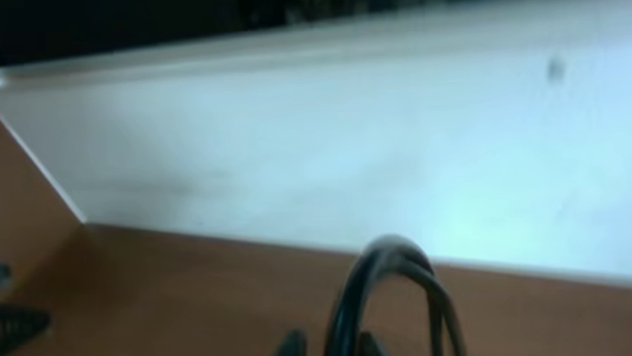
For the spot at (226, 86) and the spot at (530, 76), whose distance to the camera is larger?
the spot at (226, 86)
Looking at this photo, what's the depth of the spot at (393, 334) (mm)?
about 660mm
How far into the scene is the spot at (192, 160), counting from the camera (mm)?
about 820mm
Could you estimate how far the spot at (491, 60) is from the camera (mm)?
about 496mm
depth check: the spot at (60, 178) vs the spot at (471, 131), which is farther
the spot at (60, 178)
